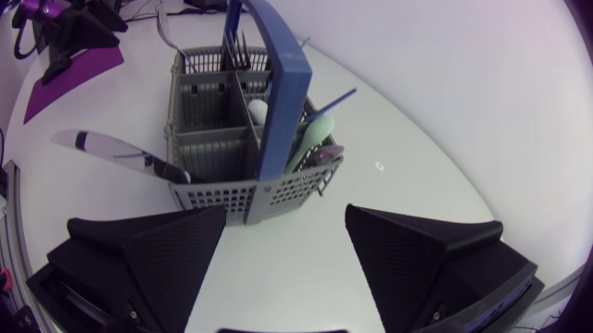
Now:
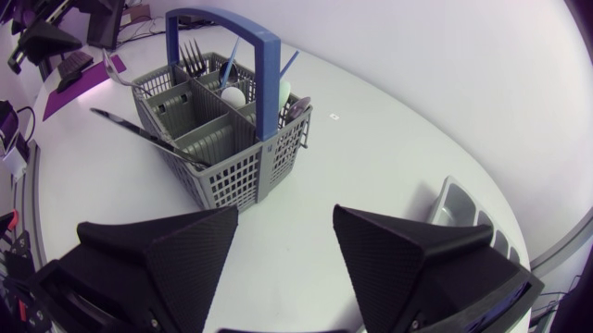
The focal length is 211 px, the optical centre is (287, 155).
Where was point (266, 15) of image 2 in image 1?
[296, 11]
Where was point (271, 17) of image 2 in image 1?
[301, 14]
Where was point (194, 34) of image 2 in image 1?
[208, 21]
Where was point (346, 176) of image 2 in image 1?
hidden
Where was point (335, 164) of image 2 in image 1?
hidden
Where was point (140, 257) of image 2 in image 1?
on the gripper
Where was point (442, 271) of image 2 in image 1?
on the gripper
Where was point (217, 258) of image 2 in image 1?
on the gripper
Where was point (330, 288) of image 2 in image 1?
out of view
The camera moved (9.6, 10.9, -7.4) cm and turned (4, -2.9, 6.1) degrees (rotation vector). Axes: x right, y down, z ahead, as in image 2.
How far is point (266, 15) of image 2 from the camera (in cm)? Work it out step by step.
In image 1: (296, 11)
Lens distortion: too large to triangulate
Estimated depth ≈ 71.2 cm
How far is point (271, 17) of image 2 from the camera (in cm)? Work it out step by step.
In image 1: (301, 14)
Lens distortion: too large to triangulate
Estimated depth ≈ 70.4 cm
